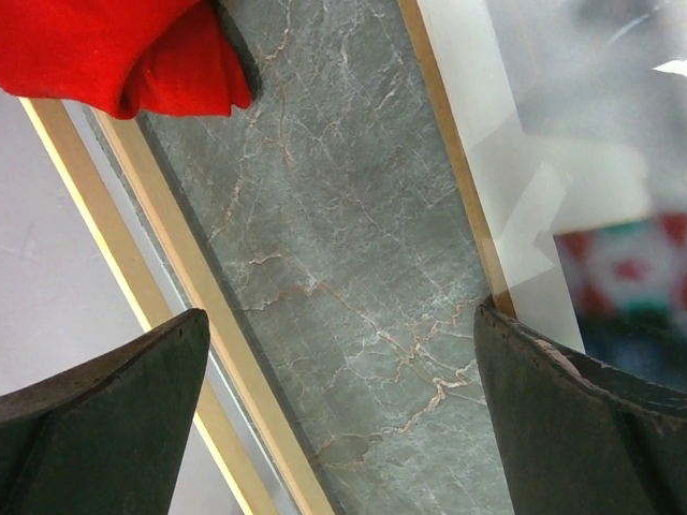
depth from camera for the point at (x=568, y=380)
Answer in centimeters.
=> ~8.6 cm
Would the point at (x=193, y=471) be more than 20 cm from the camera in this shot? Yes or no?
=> yes
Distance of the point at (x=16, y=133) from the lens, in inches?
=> ~11.5 in
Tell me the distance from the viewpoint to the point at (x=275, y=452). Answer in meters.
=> ~0.247 m
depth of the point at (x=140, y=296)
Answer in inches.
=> ~8.3 in
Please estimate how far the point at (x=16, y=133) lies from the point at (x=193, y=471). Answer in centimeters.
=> ~26.0 cm
